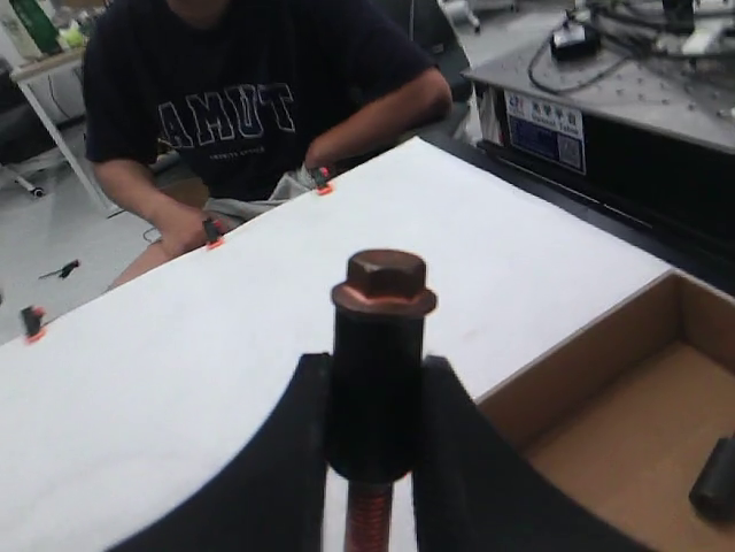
Is it the spot at pixel (145, 223) or the spot at pixel (422, 459) that's closer to the camera?
Answer:
The spot at pixel (422, 459)
am i right that the spot at pixel (241, 484) is further from camera than the spot at pixel (312, 261)
Answer:
No
What distance is there between the spot at pixel (278, 460) and the spot at pixel (75, 476)?
Answer:
About 39.0 centimetres
What depth does the camera see the spot at pixel (75, 476) at?
Answer:
About 39.3 centimetres
closer to camera: the spot at pixel (712, 483) or the spot at pixel (278, 460)?
Answer:
The spot at pixel (278, 460)
